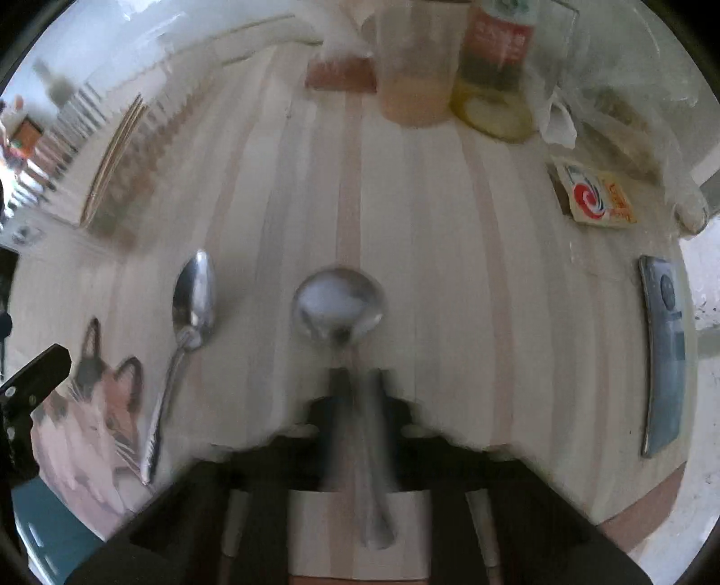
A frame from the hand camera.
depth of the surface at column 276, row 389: 12.7 cm.
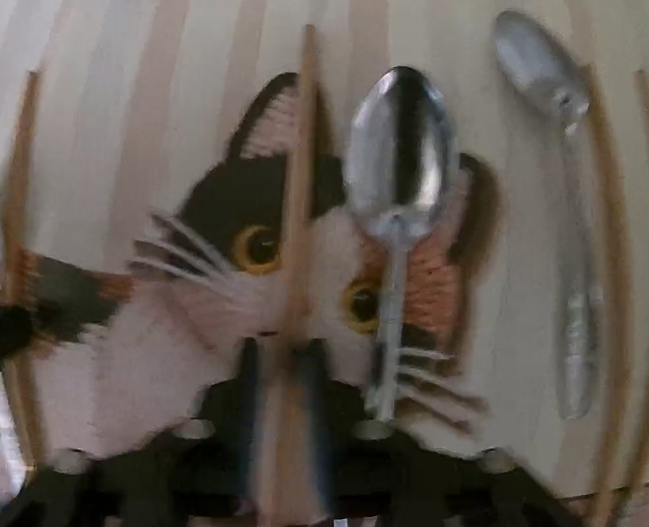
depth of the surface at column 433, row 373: 12.3 cm.
